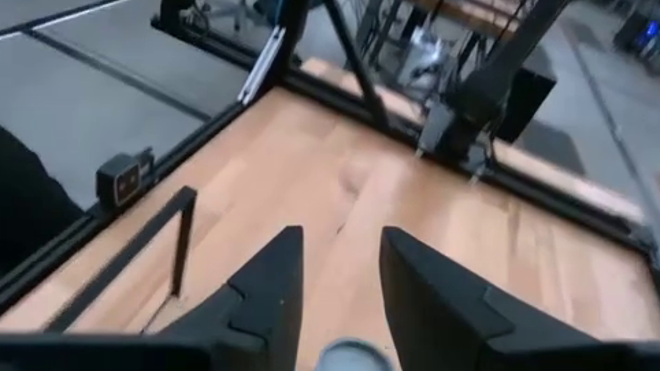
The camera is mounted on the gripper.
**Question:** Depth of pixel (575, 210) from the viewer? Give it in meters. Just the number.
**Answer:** 0.81

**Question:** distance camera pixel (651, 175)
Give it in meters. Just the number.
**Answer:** 3.29

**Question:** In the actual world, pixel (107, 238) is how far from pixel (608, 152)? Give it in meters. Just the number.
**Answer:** 3.70

